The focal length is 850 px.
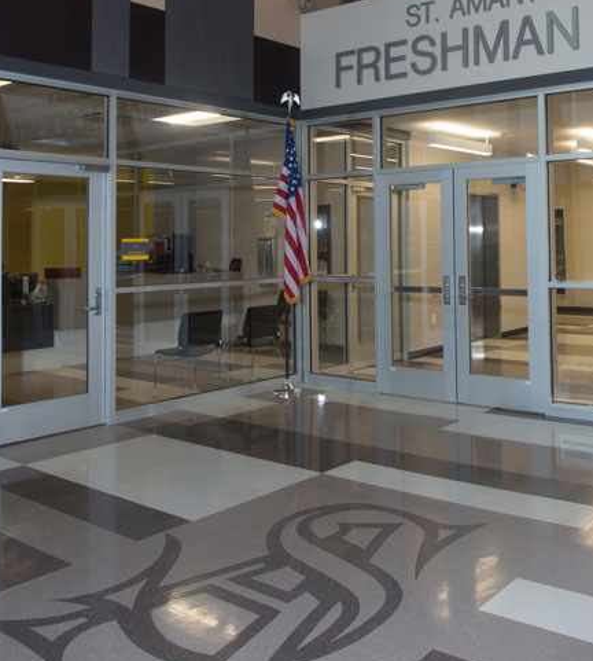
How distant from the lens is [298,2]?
8525mm

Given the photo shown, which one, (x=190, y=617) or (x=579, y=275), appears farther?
(x=579, y=275)

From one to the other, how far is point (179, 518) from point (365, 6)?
17.6 feet

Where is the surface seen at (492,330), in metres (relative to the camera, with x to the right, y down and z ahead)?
(1.77, -0.01, 7.64)

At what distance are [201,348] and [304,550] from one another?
4114mm

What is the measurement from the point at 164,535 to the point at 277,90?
513 cm

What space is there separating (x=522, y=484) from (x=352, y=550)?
1.53 metres

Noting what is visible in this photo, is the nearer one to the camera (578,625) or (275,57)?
(578,625)

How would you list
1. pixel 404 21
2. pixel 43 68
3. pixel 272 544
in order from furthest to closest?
pixel 404 21 > pixel 43 68 > pixel 272 544

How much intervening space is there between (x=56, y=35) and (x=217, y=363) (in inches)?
135

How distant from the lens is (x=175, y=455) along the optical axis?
627 cm

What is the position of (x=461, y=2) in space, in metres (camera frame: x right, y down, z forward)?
(1.50, -2.98, 7.27)

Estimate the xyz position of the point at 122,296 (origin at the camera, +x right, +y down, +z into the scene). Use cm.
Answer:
(-146, -32, 739)

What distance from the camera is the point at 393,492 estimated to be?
527 centimetres

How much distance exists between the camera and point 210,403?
26.6 ft

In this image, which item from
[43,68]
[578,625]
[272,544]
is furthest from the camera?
[43,68]

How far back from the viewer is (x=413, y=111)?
7954 millimetres

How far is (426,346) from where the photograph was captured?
8159mm

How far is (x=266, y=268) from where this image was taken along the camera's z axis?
876 centimetres

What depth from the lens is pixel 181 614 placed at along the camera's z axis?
3.72m

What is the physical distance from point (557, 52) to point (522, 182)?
3.81 feet

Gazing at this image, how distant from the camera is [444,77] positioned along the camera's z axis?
746 cm

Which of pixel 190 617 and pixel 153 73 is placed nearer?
pixel 190 617
